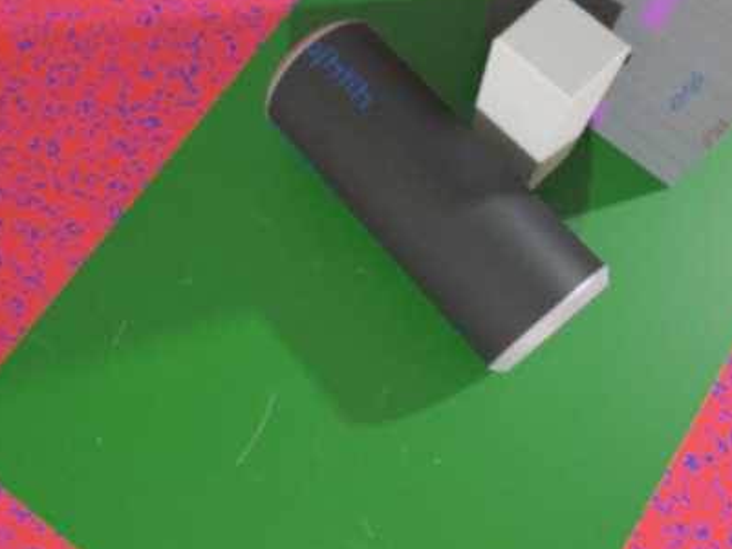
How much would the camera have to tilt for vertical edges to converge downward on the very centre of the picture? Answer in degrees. 16
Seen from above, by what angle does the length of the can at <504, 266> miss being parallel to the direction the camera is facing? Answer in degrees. 37
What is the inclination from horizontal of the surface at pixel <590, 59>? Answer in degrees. 0
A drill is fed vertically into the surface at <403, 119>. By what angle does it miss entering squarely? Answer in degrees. 5
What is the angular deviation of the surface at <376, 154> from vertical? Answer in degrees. 62
